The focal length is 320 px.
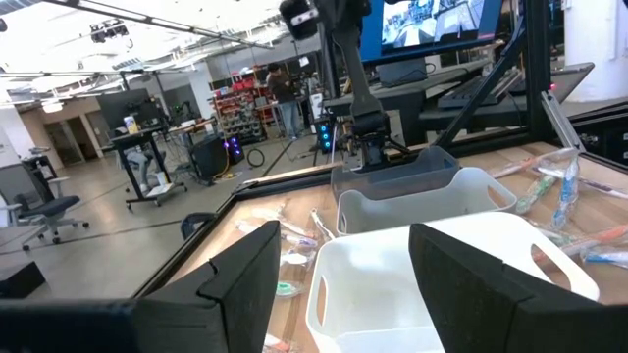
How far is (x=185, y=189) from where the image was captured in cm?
354.0

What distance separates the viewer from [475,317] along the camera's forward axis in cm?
7.0

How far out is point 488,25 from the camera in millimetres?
960

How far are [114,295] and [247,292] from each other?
2362 mm

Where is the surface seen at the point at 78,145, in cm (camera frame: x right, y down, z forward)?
(-357.6, -51.1, 472.7)

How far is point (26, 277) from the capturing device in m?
2.410

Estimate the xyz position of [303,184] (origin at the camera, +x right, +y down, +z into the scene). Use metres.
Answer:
(-0.031, 0.012, 0.752)

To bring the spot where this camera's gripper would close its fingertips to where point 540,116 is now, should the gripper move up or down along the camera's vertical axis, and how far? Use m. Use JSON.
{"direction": "up", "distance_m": 0.154}

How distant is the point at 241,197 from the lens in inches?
30.54

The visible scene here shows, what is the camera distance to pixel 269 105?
4.665 metres

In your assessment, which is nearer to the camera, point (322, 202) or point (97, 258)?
point (322, 202)

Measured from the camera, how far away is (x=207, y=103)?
15.853 ft

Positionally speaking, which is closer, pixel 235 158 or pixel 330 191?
pixel 330 191

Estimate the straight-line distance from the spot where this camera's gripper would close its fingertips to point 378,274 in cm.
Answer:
24.6

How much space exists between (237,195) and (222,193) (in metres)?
2.430

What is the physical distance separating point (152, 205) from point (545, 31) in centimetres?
350.7

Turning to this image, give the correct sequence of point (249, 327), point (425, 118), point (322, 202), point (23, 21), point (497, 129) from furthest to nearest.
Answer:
1. point (23, 21)
2. point (425, 118)
3. point (497, 129)
4. point (322, 202)
5. point (249, 327)

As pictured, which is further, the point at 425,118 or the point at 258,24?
the point at 258,24

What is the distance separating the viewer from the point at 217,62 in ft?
15.370

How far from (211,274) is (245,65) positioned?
16.789ft

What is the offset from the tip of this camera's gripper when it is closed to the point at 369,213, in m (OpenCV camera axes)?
(0.064, 0.029, 0.340)

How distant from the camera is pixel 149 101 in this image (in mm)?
3706

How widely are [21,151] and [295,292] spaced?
547.7cm

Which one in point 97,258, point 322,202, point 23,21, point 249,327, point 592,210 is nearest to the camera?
point 249,327

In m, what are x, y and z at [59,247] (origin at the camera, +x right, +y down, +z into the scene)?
(-2.358, 0.623, 2.877)

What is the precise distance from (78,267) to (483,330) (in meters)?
3.083

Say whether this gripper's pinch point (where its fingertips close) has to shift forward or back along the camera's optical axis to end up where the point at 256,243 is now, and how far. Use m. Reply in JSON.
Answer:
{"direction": "back", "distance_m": 0.023}
